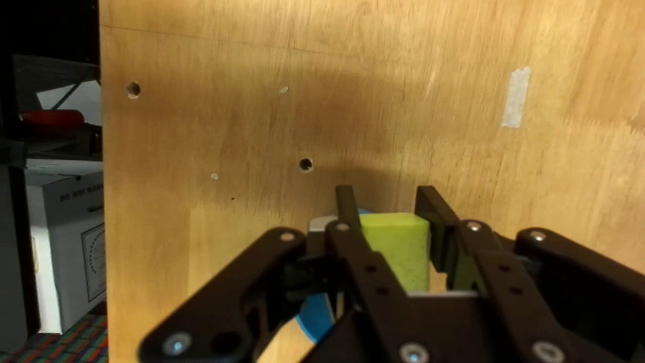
Q1. Depth reading at the yellow-green block near (399, 247)?
A1. The camera is 15.6 centimeters from the yellow-green block near (399, 247).

Q2. Depth reading at pixel (266, 68)?
A2. The camera is 25.2 centimeters from pixel (266, 68).

Q3. Depth reading at pixel (560, 231)?
A3. The camera is 27.5 centimeters from pixel (560, 231).

